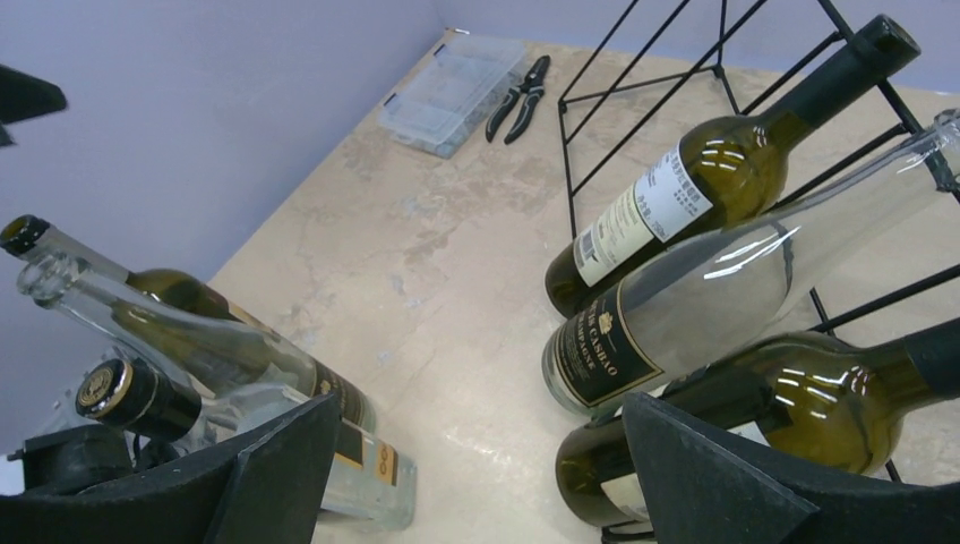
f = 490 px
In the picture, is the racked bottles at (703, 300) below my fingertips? No.
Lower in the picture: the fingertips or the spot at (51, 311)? The fingertips.
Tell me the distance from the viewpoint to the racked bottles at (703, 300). Around 28.7 centimeters.
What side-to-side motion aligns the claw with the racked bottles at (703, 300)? Right by 13.0 centimeters.
